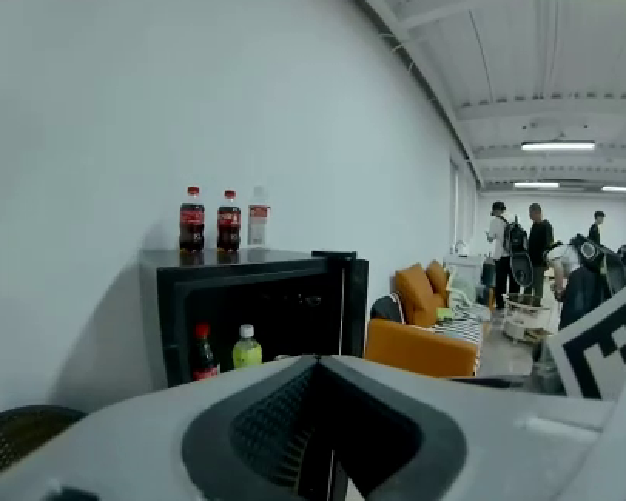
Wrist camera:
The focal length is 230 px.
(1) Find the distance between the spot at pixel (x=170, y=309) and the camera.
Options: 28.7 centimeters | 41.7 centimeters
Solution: 28.7 centimeters
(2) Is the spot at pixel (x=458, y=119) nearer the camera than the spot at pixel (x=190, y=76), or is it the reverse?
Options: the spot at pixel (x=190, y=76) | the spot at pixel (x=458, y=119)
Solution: the spot at pixel (x=190, y=76)
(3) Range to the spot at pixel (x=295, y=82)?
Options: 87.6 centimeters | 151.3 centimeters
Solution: 87.6 centimeters
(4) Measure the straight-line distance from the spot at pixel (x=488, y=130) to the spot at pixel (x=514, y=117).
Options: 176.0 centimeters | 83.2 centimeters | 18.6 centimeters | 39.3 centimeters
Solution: 83.2 centimeters
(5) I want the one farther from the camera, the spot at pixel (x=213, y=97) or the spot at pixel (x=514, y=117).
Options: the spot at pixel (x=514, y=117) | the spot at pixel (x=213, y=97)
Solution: the spot at pixel (x=514, y=117)
